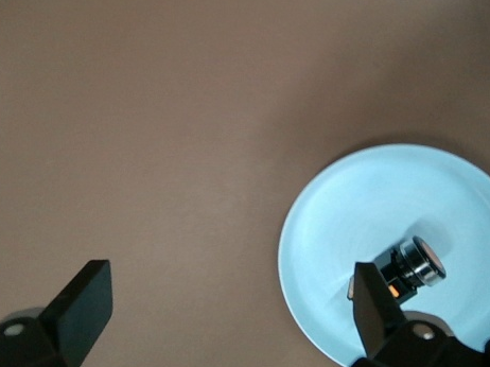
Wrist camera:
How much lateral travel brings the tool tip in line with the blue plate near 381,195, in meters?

right: 0.104 m

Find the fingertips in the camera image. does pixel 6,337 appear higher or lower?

lower

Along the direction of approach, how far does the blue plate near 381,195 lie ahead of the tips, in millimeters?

150 mm

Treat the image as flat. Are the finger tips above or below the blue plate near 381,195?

below

